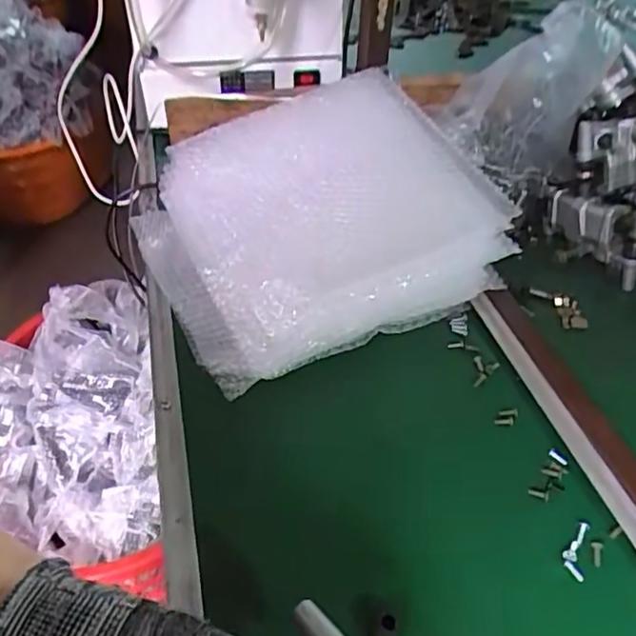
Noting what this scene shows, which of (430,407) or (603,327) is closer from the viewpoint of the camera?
(430,407)

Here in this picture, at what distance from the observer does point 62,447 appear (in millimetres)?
938

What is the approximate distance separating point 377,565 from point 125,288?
2.866ft

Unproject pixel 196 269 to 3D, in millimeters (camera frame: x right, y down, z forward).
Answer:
(-94, -37, 465)

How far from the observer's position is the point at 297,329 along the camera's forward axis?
407 millimetres

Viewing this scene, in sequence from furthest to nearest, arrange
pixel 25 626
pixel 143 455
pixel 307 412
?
1. pixel 143 455
2. pixel 307 412
3. pixel 25 626

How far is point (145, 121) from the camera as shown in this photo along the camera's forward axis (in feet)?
2.369

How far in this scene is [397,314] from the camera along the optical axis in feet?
1.525

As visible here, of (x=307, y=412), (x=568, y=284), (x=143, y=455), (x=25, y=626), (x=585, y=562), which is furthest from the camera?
(x=143, y=455)

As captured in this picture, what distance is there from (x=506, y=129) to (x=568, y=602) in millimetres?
467

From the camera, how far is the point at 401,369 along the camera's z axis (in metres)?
0.474

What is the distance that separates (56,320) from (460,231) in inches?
34.16

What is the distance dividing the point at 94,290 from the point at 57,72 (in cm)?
92.9

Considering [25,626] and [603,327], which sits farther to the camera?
[603,327]

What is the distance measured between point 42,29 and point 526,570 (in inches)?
78.25

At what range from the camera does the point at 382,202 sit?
46.9 centimetres

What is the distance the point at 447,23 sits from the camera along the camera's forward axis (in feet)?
3.927

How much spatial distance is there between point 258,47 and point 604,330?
0.489 m

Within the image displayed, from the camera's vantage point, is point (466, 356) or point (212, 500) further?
point (466, 356)

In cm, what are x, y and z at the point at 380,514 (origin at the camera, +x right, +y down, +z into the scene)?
(3.8, 12.1, 37.0)

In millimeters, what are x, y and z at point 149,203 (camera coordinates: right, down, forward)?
(-175, -120, 625)

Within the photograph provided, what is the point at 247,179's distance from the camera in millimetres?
467

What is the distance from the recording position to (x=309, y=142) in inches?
18.53
